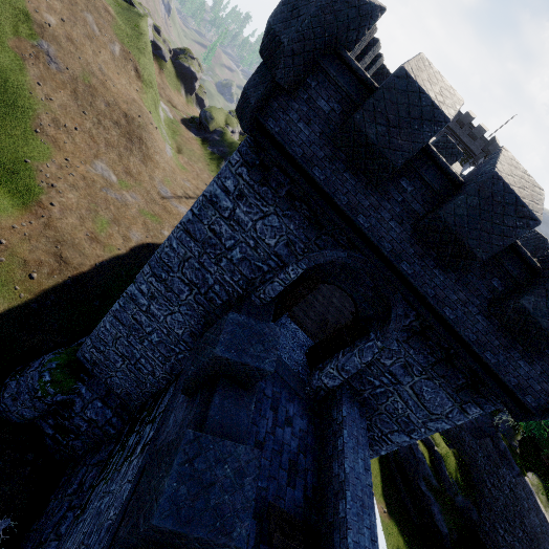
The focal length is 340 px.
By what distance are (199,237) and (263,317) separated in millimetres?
3005

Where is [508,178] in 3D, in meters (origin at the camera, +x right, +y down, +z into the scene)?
(4.40, -1.81, 6.12)

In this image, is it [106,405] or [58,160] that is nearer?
[106,405]

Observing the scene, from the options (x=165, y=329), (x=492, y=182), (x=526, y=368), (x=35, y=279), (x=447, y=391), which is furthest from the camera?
(x=35, y=279)

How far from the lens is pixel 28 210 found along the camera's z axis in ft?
63.4

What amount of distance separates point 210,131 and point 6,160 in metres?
28.8

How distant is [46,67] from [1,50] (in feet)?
8.54

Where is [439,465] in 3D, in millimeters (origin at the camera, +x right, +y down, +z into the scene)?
(12432, 14311, 25478)

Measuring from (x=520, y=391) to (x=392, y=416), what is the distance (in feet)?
11.5

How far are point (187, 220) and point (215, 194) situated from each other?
133 cm

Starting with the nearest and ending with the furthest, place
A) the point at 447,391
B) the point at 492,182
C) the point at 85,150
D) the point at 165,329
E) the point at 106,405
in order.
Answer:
the point at 492,182
the point at 447,391
the point at 165,329
the point at 106,405
the point at 85,150

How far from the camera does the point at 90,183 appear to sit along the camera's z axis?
76.5 ft

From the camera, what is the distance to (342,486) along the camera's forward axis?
822cm

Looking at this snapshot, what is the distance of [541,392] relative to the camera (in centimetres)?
789

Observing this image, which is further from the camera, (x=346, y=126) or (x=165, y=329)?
(x=165, y=329)

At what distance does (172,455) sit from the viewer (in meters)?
5.54

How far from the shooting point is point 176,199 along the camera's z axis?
29.2 m

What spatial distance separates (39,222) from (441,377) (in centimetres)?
2124

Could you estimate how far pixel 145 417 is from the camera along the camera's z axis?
1234cm

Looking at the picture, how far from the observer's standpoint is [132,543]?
5.20m

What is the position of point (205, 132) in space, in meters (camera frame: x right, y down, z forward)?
(-9.35, -19.51, 45.36)

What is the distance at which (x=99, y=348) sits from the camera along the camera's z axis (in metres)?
13.5

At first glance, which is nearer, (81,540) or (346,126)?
(346,126)
